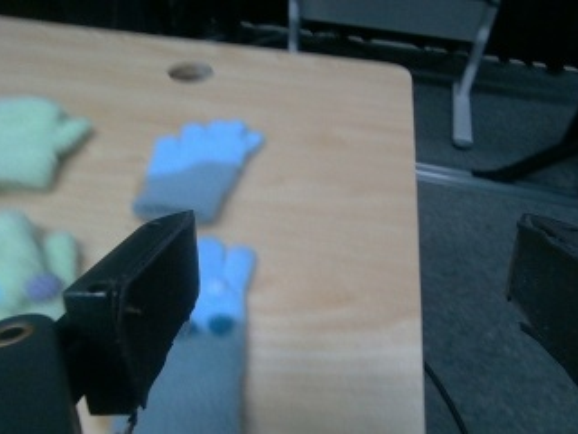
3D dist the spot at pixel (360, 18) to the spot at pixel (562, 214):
1.027m
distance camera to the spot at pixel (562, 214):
1.214m
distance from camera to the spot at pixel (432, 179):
1.321m
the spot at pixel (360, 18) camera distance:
1.521m
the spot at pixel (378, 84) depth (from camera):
0.442m
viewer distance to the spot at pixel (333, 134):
0.365m
